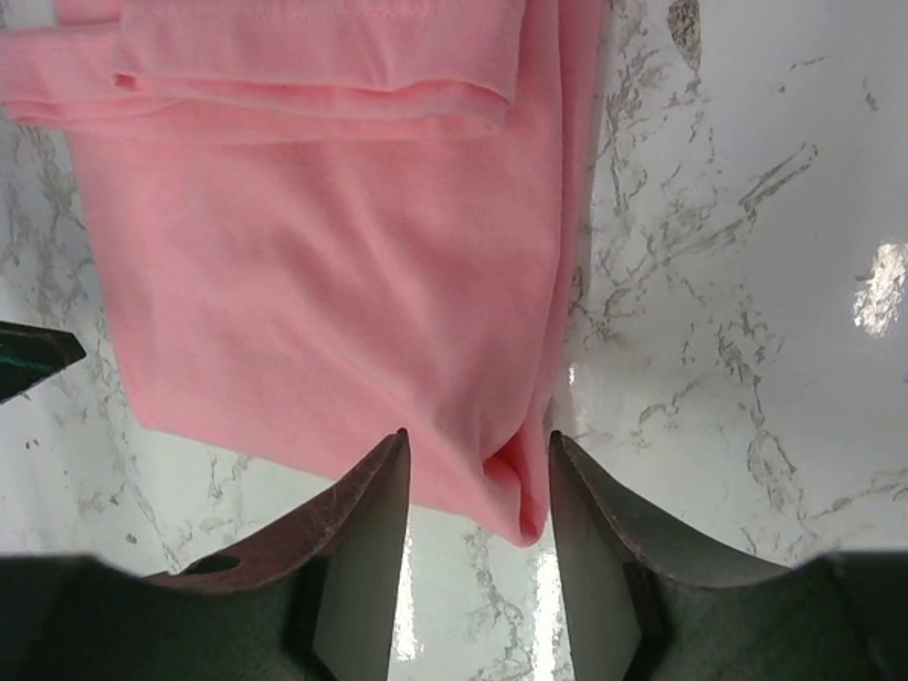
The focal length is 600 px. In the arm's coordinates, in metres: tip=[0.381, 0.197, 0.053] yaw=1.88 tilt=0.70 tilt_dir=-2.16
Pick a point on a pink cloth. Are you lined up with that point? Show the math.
Pink cloth: at (333, 187)
Where the gripper would land if lowered vertically: (514, 419)
Error right in the picture ≈ -0.061 m
Error up in the picture ≈ 0.062 m
Picture right, in the arm's axes = (cos(yaw), sin(yaw)) = (cos(1.88), sin(1.88)) = (-0.304, 0.953)
Picture up, in the arm's axes = (-sin(yaw), cos(yaw)) = (-0.953, -0.304)
Move = error right × picture right + error up × picture up = -0.061 × (-0.304, 0.953) + 0.062 × (-0.953, -0.304) = (-0.041, -0.077) m
Goal = tip + move = (0.381, 0.197) + (-0.041, -0.077) = (0.340, 0.120) m
Length of the move = √((-0.041)² + (-0.077)²) = 0.087 m
Lined up (within 0.02 m)? 0.087 ≥ 0.02, so no
